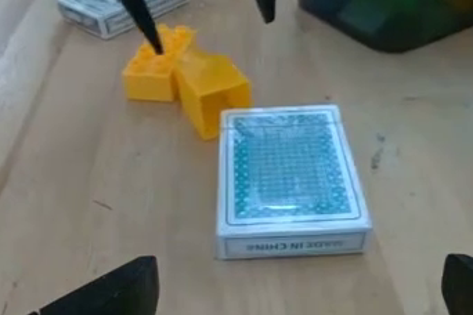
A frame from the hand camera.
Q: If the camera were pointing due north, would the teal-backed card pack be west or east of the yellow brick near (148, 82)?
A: East.
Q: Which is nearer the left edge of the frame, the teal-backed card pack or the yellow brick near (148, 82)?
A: The yellow brick.
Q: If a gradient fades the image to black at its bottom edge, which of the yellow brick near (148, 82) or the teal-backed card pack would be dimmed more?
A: The teal-backed card pack.
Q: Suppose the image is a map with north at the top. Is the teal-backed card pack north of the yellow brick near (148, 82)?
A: No.
